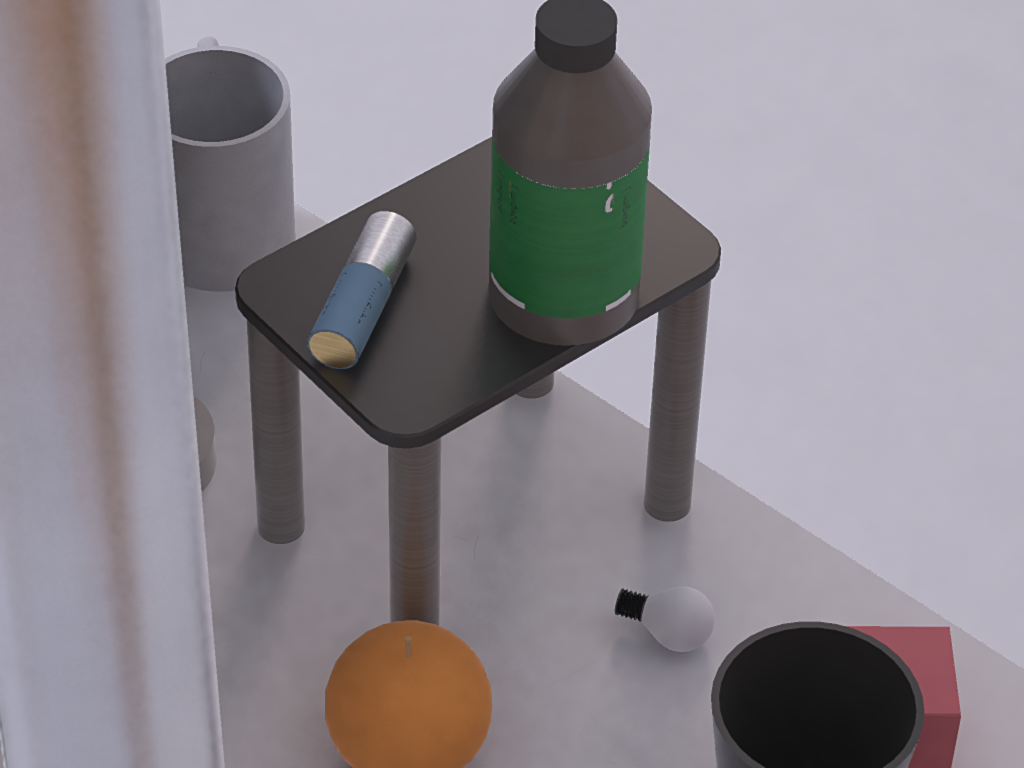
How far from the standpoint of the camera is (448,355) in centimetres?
128.3

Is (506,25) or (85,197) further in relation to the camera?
(506,25)

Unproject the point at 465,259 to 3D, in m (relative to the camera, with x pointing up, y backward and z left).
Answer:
(0.050, -1.321, 0.019)

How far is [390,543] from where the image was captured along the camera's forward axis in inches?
51.65

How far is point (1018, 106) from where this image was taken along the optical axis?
8.829ft

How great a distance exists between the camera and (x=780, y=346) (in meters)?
2.496

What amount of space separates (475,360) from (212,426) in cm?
19.2

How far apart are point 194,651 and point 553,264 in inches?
16.45

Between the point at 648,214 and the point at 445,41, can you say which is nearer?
the point at 648,214

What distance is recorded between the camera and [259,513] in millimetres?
1405

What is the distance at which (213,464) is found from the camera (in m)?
1.435

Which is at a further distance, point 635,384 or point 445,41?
point 445,41

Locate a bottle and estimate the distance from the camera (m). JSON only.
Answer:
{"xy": [569, 181], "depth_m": 1.226}

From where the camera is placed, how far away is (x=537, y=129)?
1.218 metres

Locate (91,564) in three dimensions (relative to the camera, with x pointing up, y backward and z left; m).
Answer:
(-0.045, -0.830, 0.106)

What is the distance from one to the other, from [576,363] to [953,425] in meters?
0.284

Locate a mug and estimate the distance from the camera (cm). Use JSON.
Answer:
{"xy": [232, 175], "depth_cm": 146.6}

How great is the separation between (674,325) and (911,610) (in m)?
0.166

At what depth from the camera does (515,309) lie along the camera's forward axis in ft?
4.214
